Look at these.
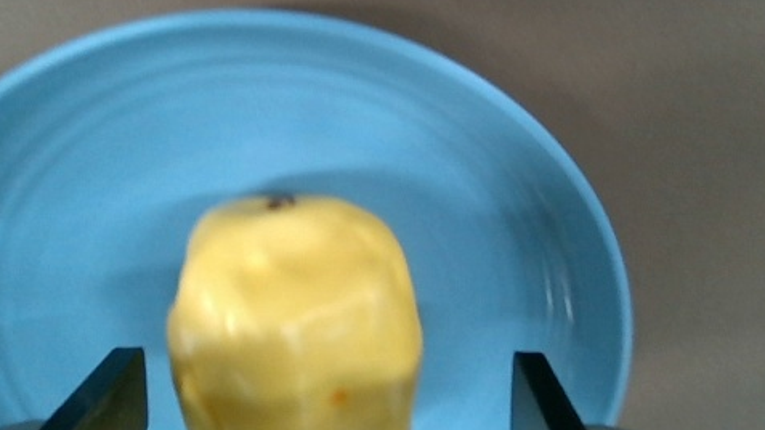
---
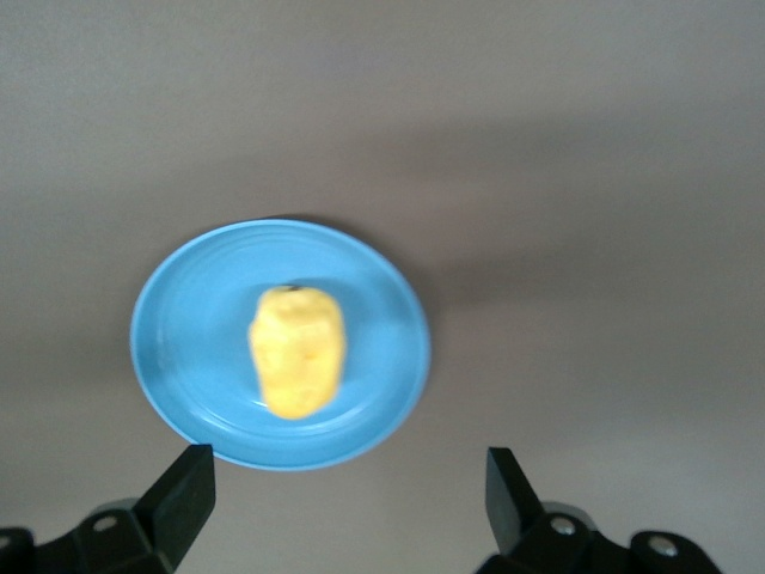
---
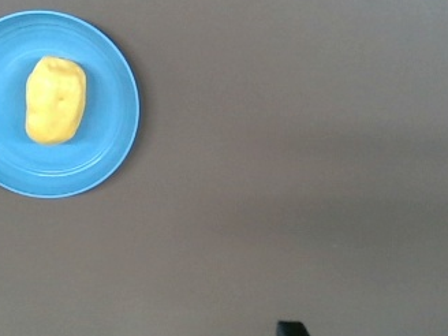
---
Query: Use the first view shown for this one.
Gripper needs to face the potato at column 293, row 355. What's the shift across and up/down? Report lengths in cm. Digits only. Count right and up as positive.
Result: (-1, +2)
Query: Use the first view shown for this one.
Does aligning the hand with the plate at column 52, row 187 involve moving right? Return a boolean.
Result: False
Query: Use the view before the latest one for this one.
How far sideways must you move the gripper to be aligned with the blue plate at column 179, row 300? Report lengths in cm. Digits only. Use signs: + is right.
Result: -13
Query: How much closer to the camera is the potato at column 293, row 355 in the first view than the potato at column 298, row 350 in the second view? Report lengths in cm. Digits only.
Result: 15
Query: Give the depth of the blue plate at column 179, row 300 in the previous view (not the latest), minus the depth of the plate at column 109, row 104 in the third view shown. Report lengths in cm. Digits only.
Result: -26
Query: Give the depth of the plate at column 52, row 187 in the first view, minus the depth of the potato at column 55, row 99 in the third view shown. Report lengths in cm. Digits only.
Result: -36
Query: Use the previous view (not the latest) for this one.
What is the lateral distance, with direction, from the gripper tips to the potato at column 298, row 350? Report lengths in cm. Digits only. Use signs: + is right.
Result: -4
